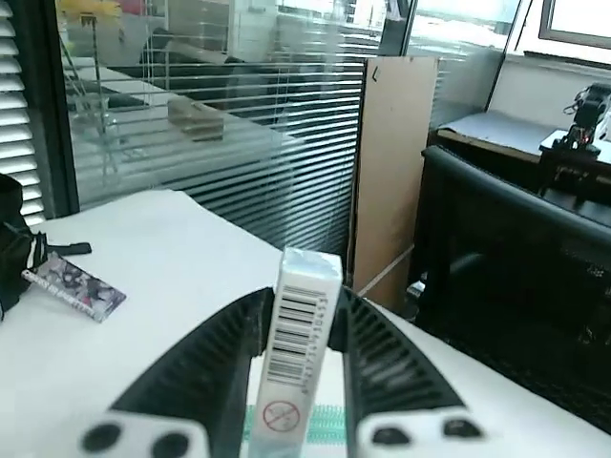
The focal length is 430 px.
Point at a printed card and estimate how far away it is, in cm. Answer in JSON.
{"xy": [74, 284], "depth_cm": 49.5}
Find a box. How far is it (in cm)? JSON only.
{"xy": [301, 334], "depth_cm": 13.3}
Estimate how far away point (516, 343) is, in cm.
63.0
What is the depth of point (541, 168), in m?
1.111
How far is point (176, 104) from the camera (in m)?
0.794
